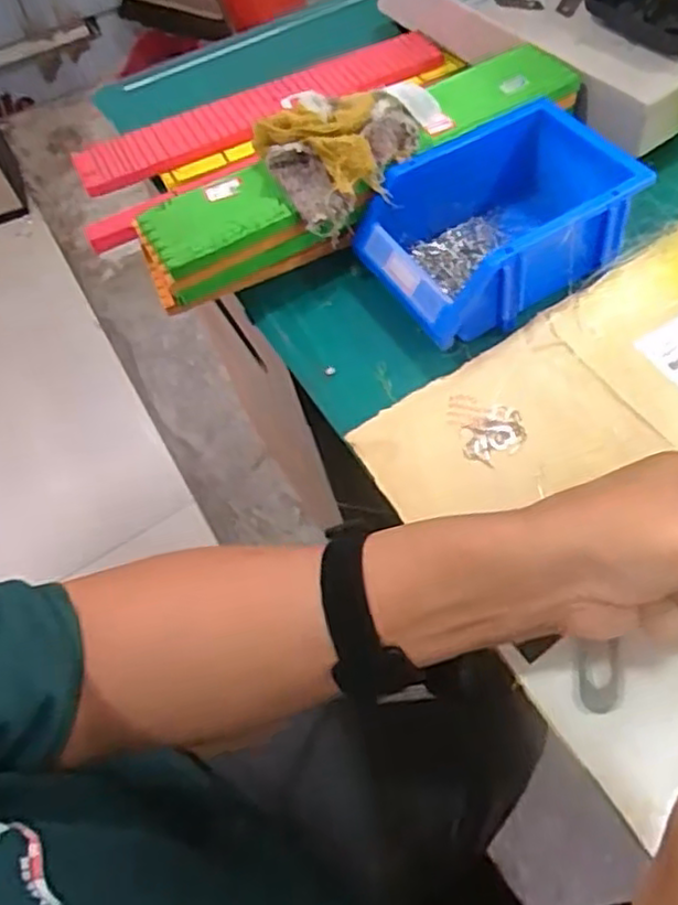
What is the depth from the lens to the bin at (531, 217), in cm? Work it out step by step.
Edge pixels: (390, 294), (610, 142)
Real size across the line of sight ≈ 18.9 cm
Apparent size = √((610 - 390)² + (294 - 142)²) = 267 px
Focal length ≈ 740 px
Depth = focal length × real size / apparent size = 740 × 18.9 / 267 = 52.4 cm
